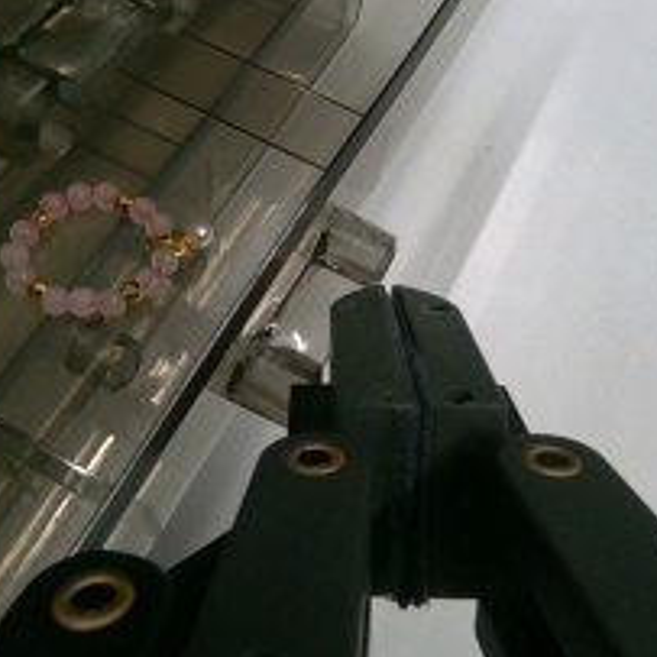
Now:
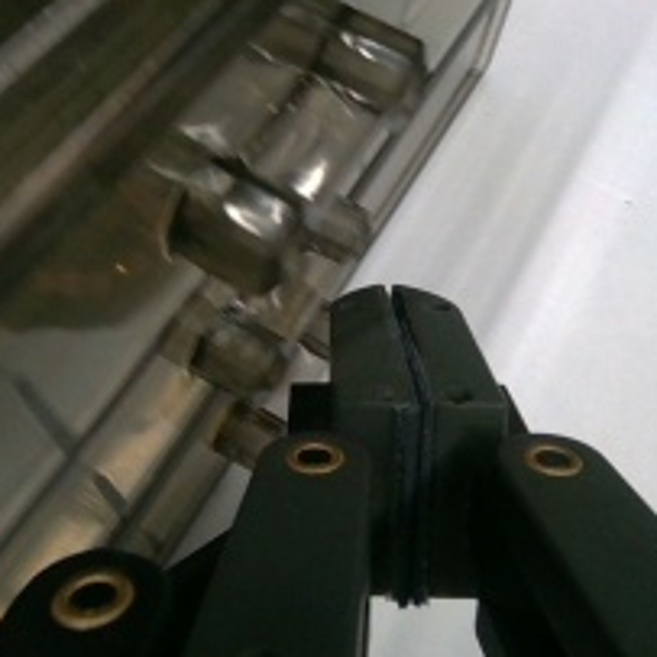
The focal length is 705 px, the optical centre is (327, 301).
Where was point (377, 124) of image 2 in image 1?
[149, 20]
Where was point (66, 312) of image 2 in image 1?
out of view
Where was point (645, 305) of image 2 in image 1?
[500, 240]
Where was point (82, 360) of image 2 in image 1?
out of view
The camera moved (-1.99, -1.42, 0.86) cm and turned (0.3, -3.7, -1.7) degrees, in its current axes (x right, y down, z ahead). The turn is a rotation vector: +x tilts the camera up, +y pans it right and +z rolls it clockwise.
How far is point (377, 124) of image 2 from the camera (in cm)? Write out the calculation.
In image 1: (149, 20)
Lens distortion: small
With the camera's turn undone = (149, 20) rotated by (-0.3, 3.7, 1.7) degrees = (205, 24)
Shift in x = 205 - 377 = -172 px
Pixels from centre = 205 - 327 = -122 px
Depth = (focal length * move right - pixels from centre * move ahead) / shift = (705 * (-1.99) - (-122) * 0.86) / (-172) = (-1402.95 - (-104.92)) / (-172) = -1298.03 / (-172) = 7.5 cm
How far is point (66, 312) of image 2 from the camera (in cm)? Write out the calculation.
In image 1: out of view, so can't triangulate
Depth by eye ≈ 5.9 cm
